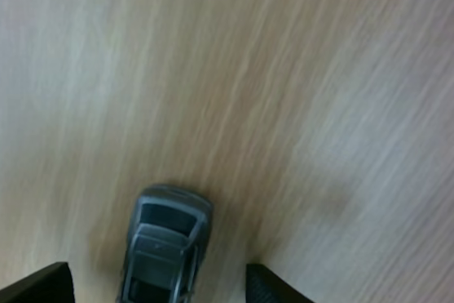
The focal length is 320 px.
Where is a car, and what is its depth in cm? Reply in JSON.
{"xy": [170, 222], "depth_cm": 9.9}
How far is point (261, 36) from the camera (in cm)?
8.8
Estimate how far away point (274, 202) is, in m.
0.106
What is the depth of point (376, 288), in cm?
11.3
